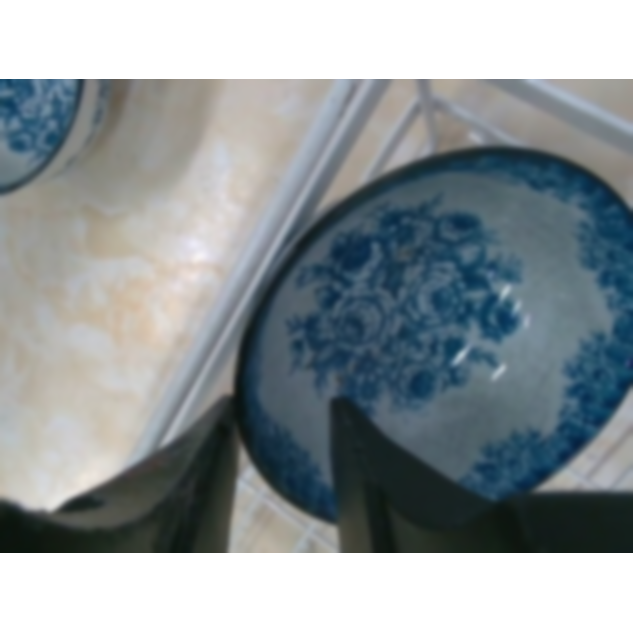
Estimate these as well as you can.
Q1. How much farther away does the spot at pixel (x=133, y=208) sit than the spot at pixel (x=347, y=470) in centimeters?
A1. 16.4 cm.

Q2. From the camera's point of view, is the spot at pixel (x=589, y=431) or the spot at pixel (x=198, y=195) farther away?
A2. The spot at pixel (x=198, y=195).

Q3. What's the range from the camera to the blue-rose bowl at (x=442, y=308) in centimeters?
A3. 16.5 cm.

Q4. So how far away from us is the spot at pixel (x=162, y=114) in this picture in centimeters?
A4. 26.1 cm.

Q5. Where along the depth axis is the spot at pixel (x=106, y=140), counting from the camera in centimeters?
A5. 27.1 cm.

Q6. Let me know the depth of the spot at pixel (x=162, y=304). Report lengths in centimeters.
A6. 27.4 cm.

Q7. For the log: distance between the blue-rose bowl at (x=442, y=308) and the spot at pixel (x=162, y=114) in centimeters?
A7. 18.3 cm.

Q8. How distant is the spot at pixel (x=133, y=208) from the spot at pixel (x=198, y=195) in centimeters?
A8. 3.9 cm.

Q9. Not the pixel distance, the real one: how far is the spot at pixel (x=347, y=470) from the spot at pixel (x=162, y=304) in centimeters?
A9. 19.3 cm.

